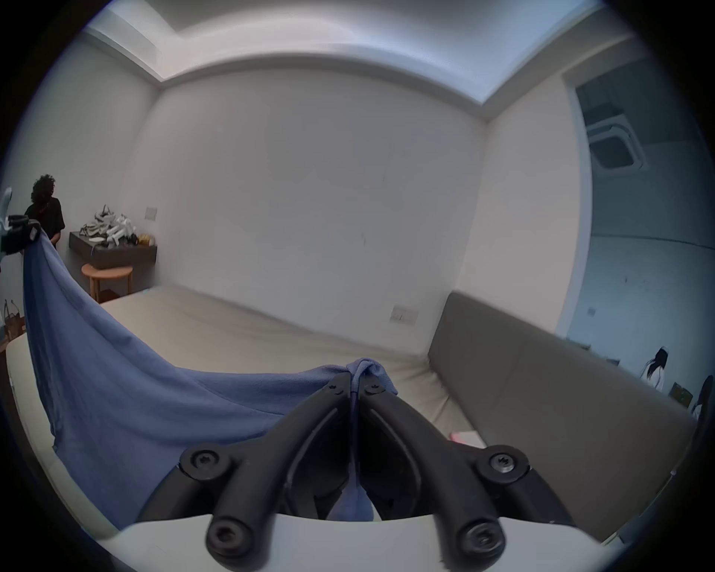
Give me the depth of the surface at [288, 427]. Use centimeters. ~6.2 cm
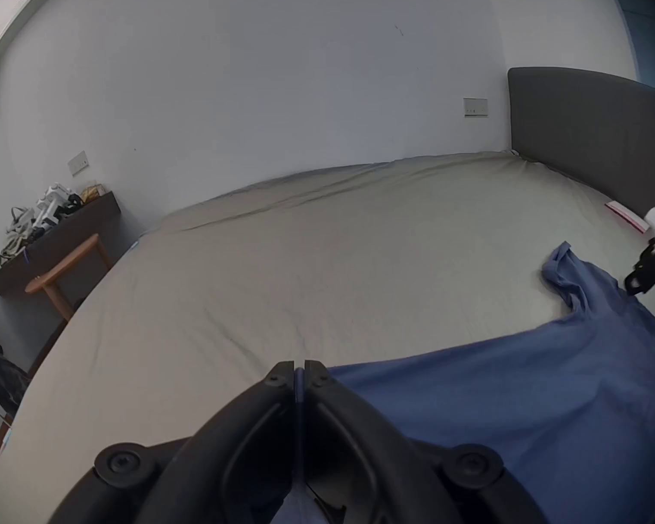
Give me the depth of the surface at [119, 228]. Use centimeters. ~107.7 cm
